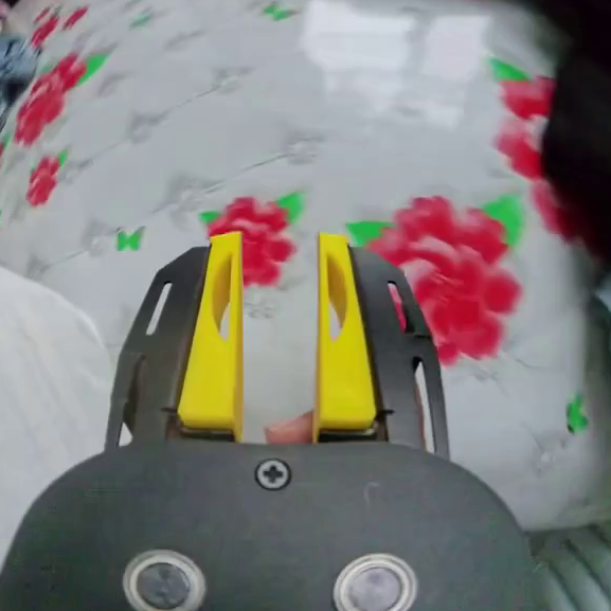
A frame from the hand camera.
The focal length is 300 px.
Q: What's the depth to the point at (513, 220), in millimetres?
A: 216
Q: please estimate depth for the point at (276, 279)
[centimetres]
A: 23.6
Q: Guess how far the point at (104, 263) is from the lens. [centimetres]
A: 25.3
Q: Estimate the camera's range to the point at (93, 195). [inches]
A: 10.2
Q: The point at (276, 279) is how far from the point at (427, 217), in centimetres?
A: 13.0
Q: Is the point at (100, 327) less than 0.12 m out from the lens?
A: No
